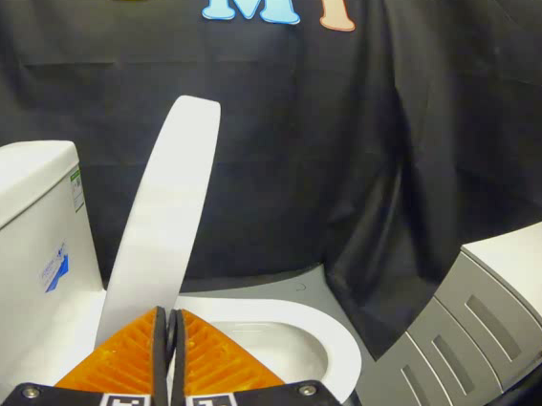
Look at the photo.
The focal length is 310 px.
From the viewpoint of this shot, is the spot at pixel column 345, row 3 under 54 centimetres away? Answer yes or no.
No
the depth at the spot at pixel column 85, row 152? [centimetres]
90.8 centimetres
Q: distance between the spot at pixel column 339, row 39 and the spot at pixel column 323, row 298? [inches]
48.0 inches
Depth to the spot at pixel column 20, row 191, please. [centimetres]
24.1 centimetres
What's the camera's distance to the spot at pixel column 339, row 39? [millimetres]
1136 millimetres
